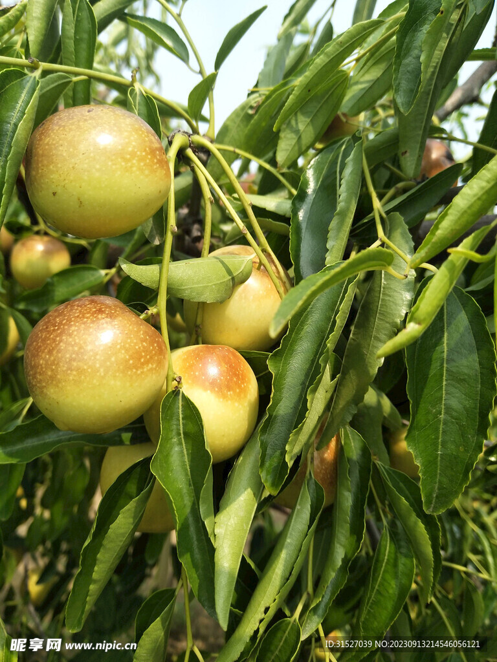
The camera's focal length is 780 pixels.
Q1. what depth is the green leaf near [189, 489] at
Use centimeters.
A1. About 19.5 cm

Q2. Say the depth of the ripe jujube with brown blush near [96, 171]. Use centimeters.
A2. About 19.3 cm

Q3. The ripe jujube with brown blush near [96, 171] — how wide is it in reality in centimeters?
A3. About 3.7 cm

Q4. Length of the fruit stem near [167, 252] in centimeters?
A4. About 7.0 cm

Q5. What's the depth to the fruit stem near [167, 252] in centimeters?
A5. About 20.3 cm

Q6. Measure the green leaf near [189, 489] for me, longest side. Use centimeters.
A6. About 5.7 cm

